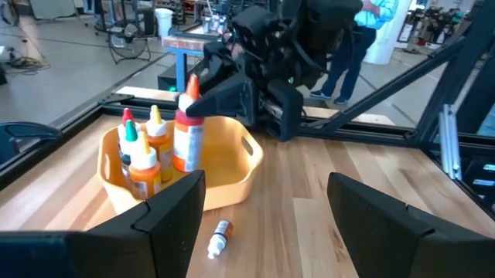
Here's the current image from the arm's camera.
Q1. is the claw on the left of the bowl at column 232, row 158? Format: JSON
A1. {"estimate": false}

Q2. To avoid a collision with the orange-capped bottle at column 188, row 132, should the gripper sidestep left or right? Format: JSON
A2. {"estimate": "right"}

Q3. To end up at the bowl at column 232, row 158, does the orange-capped bottle at column 188, row 132 have to move farther from the camera or closer to it? Format: JSON
A3. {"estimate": "farther"}

